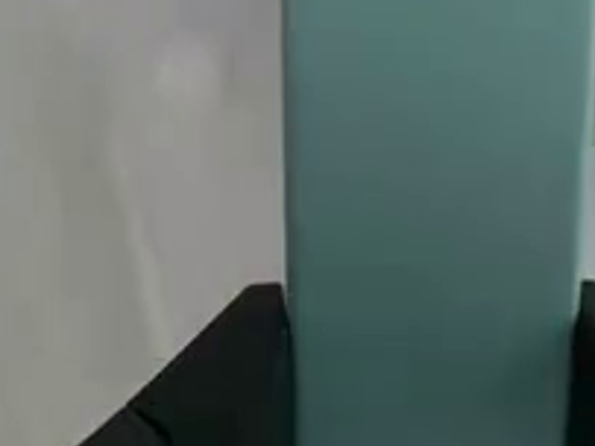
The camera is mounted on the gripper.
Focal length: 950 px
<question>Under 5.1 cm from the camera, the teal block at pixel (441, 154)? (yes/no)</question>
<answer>No</answer>
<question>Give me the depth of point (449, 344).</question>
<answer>9.6 cm</answer>
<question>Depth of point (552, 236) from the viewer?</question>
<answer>9.2 cm</answer>
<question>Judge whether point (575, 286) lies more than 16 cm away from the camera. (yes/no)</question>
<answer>No</answer>
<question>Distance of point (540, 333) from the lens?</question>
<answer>9.5 cm</answer>
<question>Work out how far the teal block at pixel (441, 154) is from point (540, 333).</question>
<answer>2.1 cm</answer>
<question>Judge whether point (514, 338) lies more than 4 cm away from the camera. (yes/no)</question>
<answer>Yes</answer>
